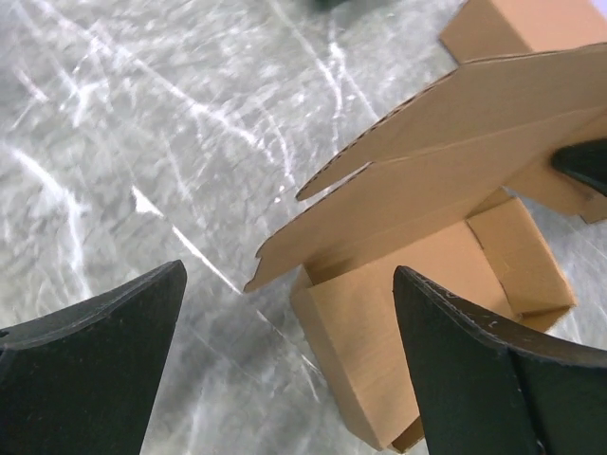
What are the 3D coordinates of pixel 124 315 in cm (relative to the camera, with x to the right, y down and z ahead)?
(-4.8, 2.3, 10.1)

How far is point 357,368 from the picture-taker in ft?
0.635

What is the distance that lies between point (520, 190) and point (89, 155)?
0.298 metres

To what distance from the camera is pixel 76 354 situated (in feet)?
0.262

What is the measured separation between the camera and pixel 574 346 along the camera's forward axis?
74 millimetres

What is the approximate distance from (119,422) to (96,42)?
0.910ft

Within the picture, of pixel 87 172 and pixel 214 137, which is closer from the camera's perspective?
pixel 87 172

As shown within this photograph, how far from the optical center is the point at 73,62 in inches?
10.24

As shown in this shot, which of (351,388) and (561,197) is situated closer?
(351,388)

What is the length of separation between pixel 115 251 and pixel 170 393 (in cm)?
9.0

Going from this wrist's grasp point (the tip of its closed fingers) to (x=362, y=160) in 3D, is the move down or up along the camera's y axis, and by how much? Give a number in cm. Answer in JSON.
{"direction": "up", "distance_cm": 4.3}

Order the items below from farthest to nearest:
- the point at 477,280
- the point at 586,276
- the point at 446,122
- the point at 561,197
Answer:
the point at 586,276 → the point at 477,280 → the point at 561,197 → the point at 446,122

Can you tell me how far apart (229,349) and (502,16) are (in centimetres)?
39.0

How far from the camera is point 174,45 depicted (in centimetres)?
29.3

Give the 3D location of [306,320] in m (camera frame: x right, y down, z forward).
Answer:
(0.003, 0.055, 0.224)

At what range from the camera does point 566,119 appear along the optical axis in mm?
194

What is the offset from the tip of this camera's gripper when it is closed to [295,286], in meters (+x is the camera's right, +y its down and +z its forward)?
(0.002, 0.018, 0.081)

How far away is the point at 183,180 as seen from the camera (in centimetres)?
25.5

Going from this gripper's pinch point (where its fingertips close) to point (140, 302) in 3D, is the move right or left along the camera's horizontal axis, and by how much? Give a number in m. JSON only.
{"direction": "left", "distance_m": 0.042}

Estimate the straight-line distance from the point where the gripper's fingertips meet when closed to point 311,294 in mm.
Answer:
55

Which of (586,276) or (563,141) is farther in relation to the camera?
(586,276)

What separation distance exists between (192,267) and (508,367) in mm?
201

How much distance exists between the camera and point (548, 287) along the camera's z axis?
10.82 inches

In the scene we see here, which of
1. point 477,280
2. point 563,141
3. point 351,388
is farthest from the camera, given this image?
point 477,280

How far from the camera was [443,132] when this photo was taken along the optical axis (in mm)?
142

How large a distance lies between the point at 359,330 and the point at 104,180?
18.4 cm

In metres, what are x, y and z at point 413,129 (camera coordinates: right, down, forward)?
(0.039, -0.035, 0.129)
